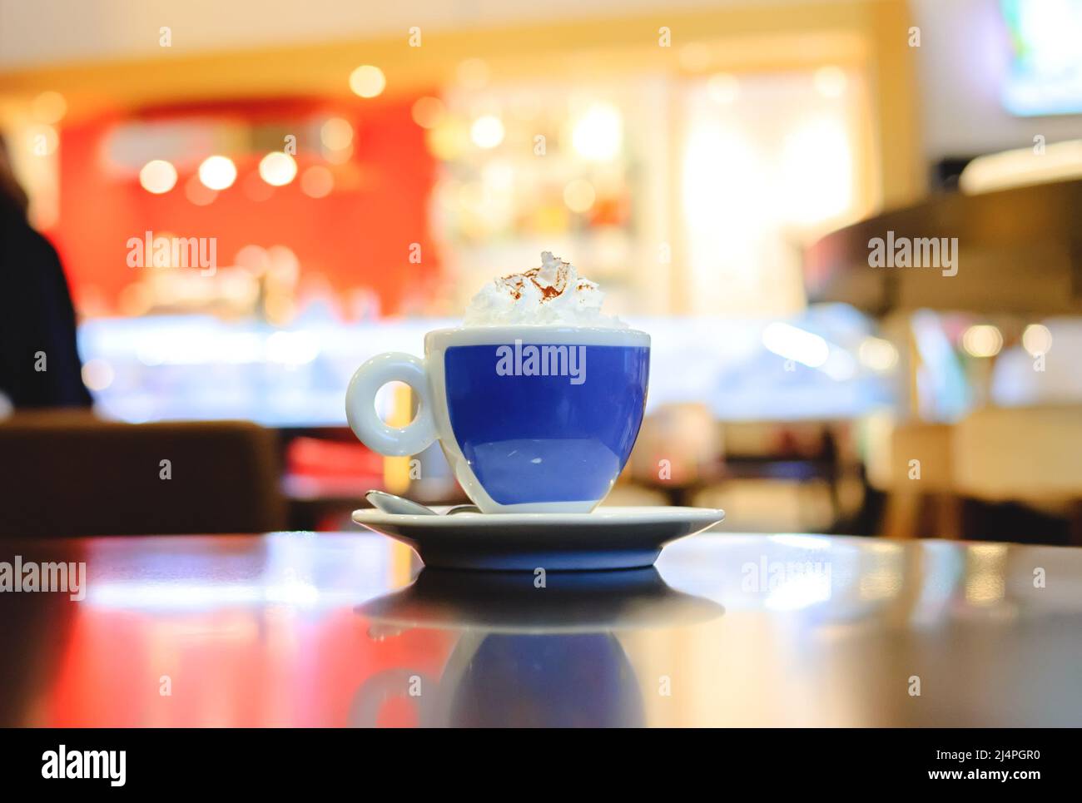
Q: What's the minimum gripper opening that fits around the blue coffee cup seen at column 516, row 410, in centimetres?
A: 6.9
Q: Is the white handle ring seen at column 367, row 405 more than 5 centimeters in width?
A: No.
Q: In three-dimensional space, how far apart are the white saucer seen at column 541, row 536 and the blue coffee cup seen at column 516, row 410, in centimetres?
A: 6.7
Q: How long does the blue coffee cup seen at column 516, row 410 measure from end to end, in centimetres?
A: 11.0
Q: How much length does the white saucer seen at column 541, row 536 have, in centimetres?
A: 12.7
